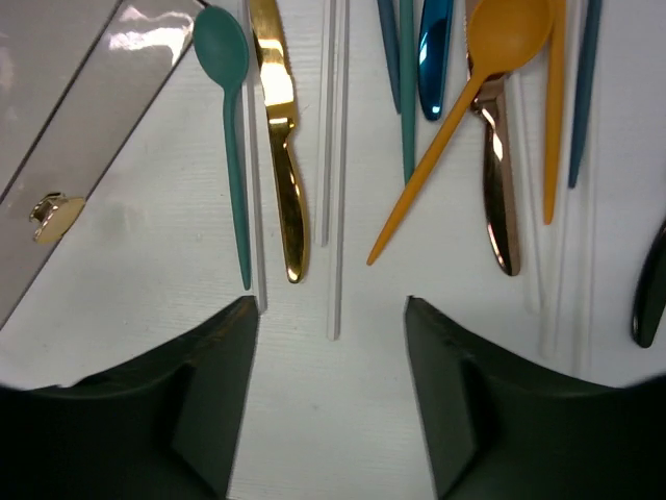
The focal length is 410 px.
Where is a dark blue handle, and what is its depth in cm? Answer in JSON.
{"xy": [433, 46], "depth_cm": 22.4}
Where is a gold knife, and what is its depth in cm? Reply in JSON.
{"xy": [489, 106], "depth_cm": 22.9}
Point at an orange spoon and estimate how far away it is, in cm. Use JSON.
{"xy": [507, 30], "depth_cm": 20.9}
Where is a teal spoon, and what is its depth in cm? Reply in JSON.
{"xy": [221, 46], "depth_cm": 23.5}
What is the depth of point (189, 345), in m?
0.097
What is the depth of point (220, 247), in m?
0.280
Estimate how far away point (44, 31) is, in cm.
26.7
